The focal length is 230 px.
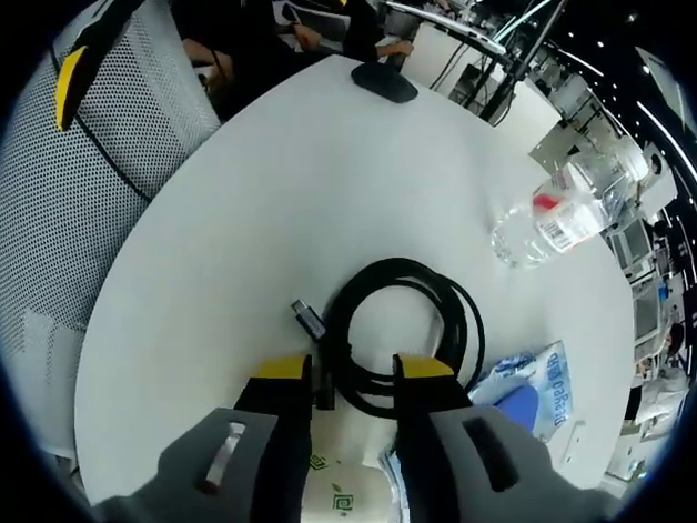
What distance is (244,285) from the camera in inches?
5.44

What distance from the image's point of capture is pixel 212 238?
14.4cm

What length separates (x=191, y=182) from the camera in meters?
0.154

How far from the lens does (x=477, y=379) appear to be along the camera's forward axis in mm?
144

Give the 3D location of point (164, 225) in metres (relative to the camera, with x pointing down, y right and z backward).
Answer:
(-0.026, -0.140, -0.137)

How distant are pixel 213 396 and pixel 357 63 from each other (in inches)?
18.10

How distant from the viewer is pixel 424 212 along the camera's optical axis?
0.190m

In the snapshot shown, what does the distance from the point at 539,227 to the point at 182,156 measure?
32.5cm

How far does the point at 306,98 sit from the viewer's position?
0.221 m

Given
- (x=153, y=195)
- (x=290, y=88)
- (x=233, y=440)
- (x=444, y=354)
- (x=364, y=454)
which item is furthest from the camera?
(x=290, y=88)

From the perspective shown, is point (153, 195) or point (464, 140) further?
point (464, 140)

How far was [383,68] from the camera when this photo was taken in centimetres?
24.5

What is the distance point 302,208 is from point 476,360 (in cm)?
17.7

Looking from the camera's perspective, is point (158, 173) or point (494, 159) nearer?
point (158, 173)

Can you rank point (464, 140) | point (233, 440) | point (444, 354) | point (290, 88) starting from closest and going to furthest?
point (233, 440)
point (444, 354)
point (290, 88)
point (464, 140)

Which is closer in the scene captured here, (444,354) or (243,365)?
(243,365)

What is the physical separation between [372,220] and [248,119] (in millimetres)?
166

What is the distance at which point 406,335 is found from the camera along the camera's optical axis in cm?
14.8

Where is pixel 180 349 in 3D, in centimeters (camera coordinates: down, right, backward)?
(5.6, -10.6, -11.3)

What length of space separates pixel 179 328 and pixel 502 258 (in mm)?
272

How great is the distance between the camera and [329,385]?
0.406 feet

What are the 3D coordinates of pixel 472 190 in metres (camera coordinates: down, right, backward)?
(-0.075, 0.132, -0.218)

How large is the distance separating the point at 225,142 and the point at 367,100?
0.177m
